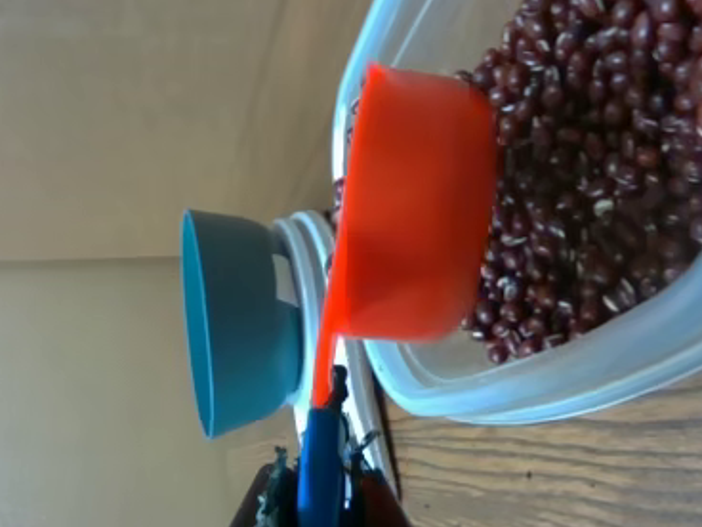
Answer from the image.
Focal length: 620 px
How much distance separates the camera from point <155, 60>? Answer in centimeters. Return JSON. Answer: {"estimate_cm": 62.0}
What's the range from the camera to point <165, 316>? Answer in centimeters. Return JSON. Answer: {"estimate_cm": 123.2}
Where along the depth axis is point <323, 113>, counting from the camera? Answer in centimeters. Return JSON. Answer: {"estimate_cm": 47.2}
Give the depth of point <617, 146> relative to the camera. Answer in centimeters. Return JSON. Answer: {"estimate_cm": 15.7}
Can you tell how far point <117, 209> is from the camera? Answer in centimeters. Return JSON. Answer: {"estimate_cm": 95.1}
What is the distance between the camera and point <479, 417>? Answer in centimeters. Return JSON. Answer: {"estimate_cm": 15.1}
